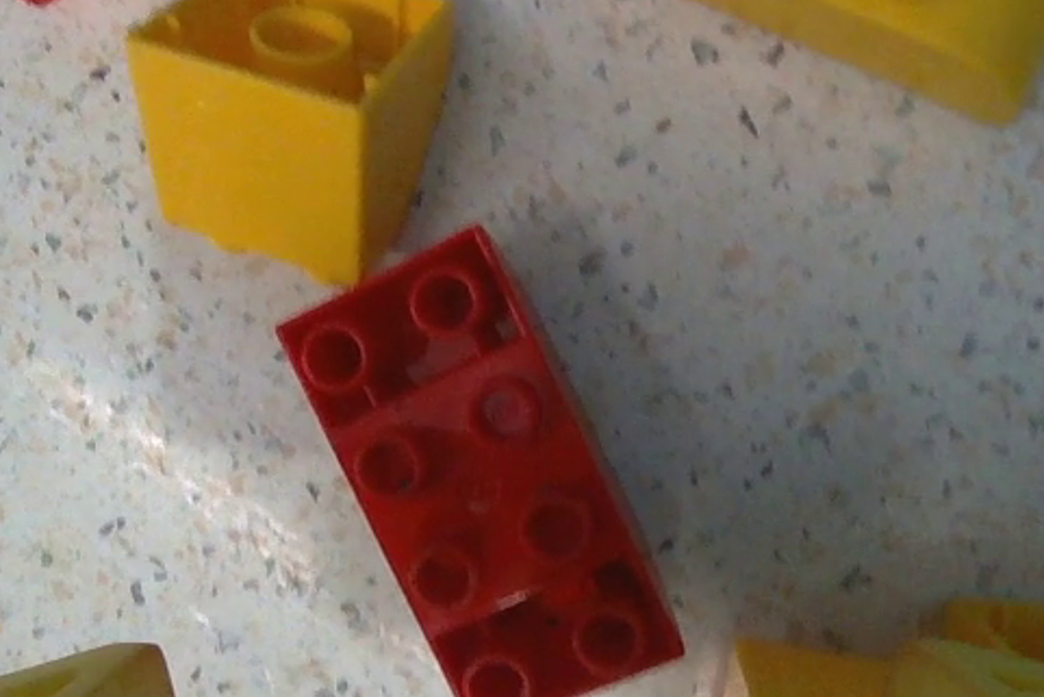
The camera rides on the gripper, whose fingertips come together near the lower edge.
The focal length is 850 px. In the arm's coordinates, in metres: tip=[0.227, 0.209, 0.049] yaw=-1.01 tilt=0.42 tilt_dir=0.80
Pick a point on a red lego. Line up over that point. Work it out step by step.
Red lego: pixel (454, 426)
Going straight down, the gripper lands at: (541, 621)
Error right in the image ≈ -0.011 m
Error up in the image ≈ 0.026 m
Image right, in the arm's axes = (cos(yaw), sin(yaw)) = (cos(-1.01), sin(-1.01)) = (0.532, -0.847)
Image up, in the arm's axes = (-sin(yaw), cos(yaw)) = (0.847, 0.532)
Move = error right · image right + error up · image up = -0.011 · (0.532, -0.847) + 0.026 · (0.847, 0.532) = (0.016, 0.023) m
New position = tip + move = (0.227, 0.209) + (0.016, 0.023) = (0.243, 0.232) m
Length of the move = √(0.016² + 0.023²) = 0.028 m
Already lined up (within 0.02 m)? 0.028 ≥ 0.02, so no
